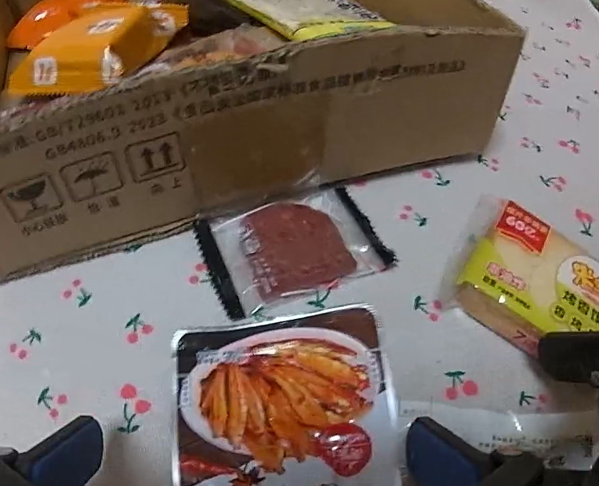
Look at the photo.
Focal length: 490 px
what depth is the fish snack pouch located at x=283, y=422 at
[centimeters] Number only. 16
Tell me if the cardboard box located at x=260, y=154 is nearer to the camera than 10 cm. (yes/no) no
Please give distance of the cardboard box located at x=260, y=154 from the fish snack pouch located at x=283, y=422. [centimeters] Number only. 10
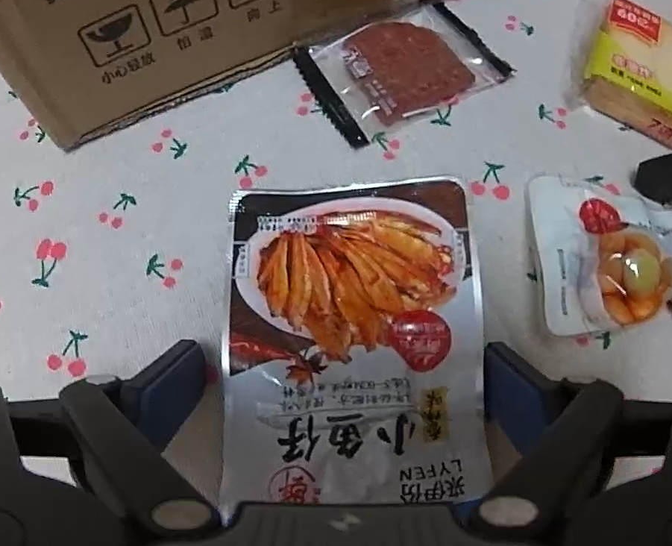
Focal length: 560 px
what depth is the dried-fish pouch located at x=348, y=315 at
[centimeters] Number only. 15
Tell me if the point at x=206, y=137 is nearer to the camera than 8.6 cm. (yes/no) no
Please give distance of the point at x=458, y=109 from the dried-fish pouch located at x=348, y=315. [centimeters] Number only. 9
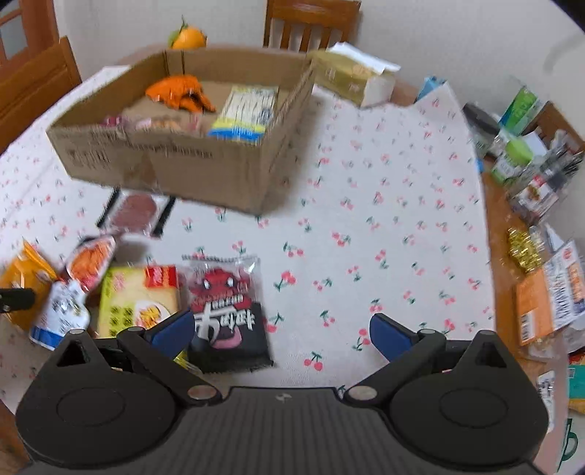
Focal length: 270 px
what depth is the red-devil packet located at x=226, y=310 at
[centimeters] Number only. 18
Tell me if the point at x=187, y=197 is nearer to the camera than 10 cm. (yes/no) no
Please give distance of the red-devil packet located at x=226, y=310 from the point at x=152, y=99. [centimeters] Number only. 34
